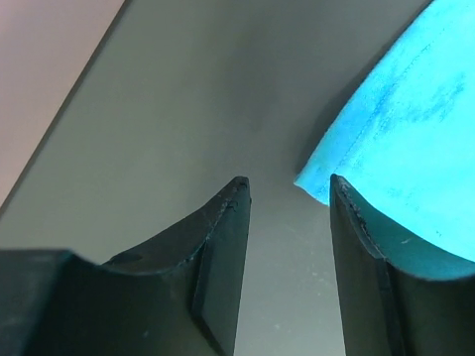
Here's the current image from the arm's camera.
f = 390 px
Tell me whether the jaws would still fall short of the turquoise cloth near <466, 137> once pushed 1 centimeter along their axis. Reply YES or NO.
YES

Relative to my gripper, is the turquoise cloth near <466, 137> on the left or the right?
The answer is right.

